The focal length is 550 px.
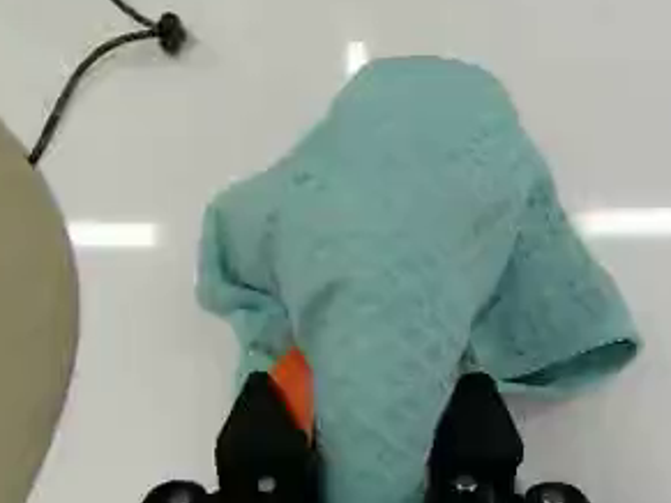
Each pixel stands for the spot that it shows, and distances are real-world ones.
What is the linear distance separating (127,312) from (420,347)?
0.485 ft

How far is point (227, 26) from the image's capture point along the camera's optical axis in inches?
11.02

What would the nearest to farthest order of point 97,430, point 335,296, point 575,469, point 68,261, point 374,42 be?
point 335,296 < point 575,469 < point 97,430 < point 68,261 < point 374,42

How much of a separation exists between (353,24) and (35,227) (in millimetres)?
172

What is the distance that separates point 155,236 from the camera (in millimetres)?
236

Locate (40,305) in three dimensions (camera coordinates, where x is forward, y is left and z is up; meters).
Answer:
(0.220, 0.115, -0.021)

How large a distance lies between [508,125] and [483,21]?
0.151m

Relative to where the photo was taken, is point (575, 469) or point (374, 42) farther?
point (374, 42)

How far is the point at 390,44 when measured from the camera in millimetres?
264

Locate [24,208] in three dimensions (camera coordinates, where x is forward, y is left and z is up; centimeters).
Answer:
(24.5, 13.4, 1.8)

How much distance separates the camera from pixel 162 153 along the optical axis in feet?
0.832

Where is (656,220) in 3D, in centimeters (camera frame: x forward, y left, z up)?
(21.5, -12.8, 1.3)

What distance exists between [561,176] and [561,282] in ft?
0.295

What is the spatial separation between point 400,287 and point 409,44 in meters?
0.183

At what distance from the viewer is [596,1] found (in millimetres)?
262

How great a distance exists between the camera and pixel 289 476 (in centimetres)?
10.9

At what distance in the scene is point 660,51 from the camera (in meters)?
0.247

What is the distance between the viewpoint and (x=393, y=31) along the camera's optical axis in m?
0.267

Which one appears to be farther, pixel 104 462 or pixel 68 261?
pixel 68 261

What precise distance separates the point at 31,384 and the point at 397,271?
0.520 ft

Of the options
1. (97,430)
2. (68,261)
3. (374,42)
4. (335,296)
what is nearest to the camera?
(335,296)

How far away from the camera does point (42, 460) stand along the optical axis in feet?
0.639

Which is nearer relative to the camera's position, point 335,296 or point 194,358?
point 335,296
